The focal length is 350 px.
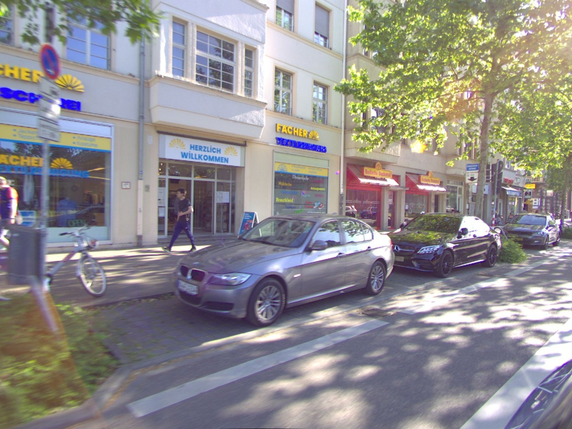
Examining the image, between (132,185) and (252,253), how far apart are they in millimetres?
7136

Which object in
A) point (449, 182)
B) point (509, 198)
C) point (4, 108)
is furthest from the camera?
point (509, 198)

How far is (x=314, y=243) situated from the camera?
17.4 ft

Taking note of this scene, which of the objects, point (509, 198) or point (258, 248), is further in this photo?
point (509, 198)

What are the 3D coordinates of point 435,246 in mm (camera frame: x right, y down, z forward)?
(3451, 705, 8444)

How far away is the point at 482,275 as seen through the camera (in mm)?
9029

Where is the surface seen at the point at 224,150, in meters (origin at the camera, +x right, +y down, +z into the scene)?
(-2.22, -2.21, 12.69)

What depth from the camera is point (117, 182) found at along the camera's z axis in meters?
10.2

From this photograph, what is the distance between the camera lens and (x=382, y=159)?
63.5ft

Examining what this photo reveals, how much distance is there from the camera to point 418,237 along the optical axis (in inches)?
343

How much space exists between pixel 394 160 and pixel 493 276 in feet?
38.7

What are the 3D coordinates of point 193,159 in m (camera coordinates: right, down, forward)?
(-3.17, -1.79, 11.96)

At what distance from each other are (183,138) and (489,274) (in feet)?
31.4

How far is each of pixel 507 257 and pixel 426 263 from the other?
495cm

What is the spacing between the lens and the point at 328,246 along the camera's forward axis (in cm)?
557

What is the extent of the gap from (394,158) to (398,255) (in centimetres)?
1184

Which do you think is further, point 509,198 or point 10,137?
point 509,198

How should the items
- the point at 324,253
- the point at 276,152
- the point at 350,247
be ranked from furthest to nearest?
the point at 276,152 > the point at 350,247 > the point at 324,253

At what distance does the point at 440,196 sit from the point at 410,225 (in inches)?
669

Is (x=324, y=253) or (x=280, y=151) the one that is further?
(x=280, y=151)

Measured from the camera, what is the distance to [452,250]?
8.63m

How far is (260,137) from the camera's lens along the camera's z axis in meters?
13.8

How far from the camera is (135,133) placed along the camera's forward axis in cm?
1048
